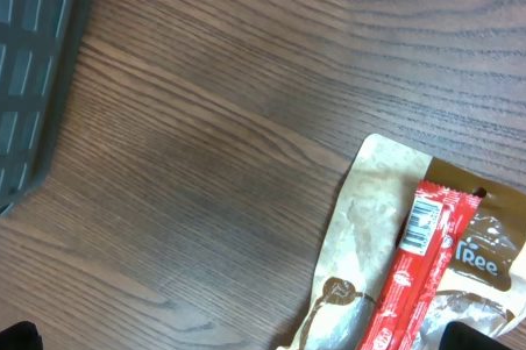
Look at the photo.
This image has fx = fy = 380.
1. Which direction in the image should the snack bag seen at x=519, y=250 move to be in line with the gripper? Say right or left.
left
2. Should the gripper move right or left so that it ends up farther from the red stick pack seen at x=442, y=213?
left
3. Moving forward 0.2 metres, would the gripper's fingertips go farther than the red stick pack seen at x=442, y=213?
yes
